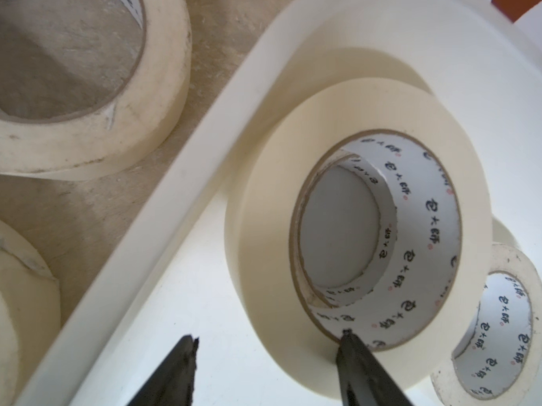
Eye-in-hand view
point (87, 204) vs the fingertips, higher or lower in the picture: Higher.
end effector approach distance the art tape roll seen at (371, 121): 40 mm.
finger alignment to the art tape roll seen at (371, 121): Right by 37 mm, then up by 68 mm.
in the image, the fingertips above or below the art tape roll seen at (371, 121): Below.
